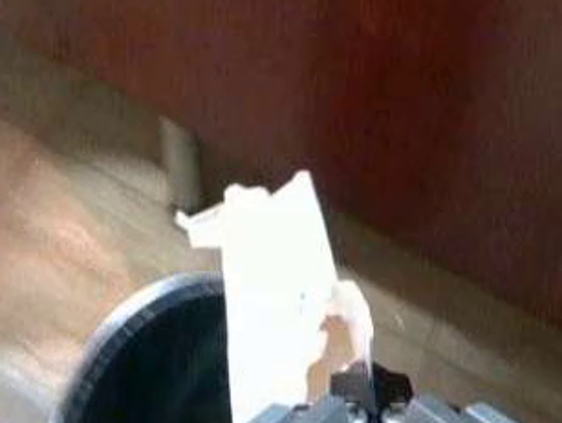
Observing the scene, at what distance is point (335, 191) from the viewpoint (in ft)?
2.014

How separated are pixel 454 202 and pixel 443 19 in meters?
0.151

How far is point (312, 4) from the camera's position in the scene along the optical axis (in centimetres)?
49.5

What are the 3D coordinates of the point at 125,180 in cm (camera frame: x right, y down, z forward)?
(-22.3, -3.4, 89.1)

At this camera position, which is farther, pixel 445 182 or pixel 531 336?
pixel 531 336

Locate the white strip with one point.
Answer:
(275, 304)

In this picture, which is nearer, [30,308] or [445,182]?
[445,182]

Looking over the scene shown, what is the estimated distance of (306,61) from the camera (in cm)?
53.3

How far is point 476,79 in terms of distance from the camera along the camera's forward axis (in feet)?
1.511

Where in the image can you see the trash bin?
(141, 385)

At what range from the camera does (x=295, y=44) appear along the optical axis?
0.528m

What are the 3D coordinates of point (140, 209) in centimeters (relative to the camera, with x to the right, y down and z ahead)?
(-19.7, -0.2, 86.9)

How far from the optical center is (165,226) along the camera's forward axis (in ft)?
2.817

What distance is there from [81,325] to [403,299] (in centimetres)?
41.7

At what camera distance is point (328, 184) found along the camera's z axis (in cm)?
61.2

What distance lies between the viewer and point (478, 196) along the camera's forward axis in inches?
20.86

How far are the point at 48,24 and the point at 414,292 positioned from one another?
1.678ft

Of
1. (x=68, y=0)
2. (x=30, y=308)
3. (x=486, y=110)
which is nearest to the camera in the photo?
(x=486, y=110)

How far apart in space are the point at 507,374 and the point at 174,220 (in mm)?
478
